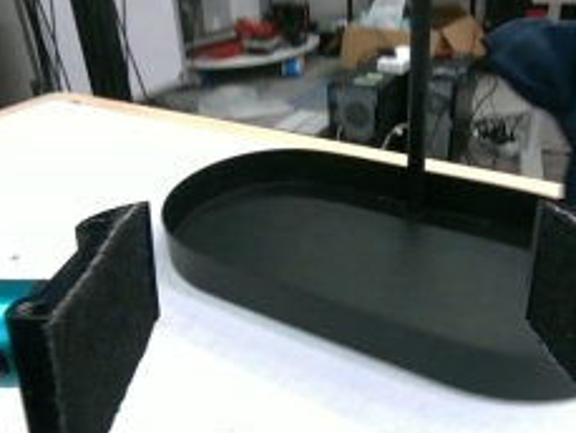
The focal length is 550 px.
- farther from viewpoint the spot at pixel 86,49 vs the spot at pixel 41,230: spot at pixel 86,49
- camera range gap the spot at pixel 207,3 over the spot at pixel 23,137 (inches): 94.6
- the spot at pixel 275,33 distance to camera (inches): 115.6
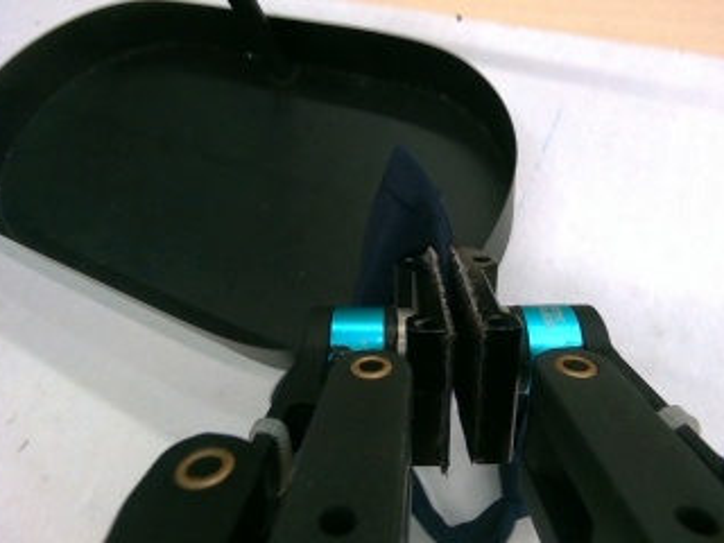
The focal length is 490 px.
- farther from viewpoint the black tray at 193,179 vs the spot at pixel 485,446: black tray at 193,179
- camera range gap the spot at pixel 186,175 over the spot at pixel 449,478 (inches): 3.7
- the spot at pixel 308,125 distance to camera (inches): 9.9
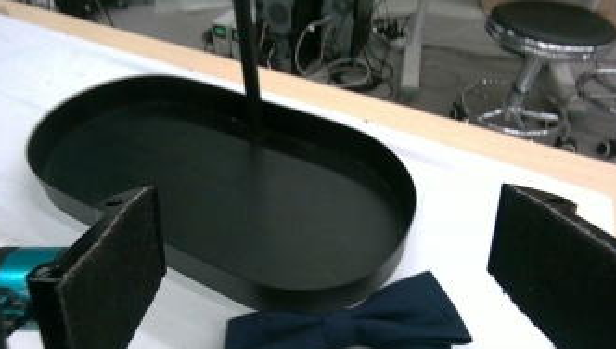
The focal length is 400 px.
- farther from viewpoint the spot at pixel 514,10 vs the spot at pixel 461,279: spot at pixel 514,10
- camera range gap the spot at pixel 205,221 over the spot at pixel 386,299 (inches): 2.6
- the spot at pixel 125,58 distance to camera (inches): 17.7
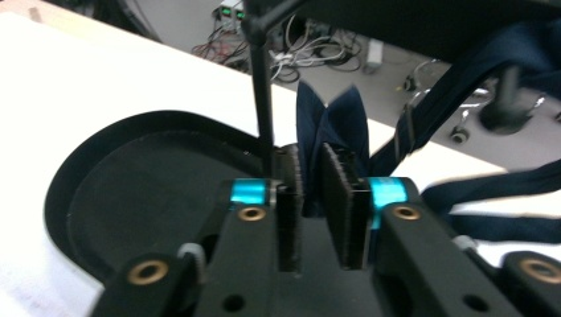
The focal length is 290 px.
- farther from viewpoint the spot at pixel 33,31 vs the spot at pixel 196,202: spot at pixel 33,31
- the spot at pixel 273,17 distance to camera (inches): 3.4
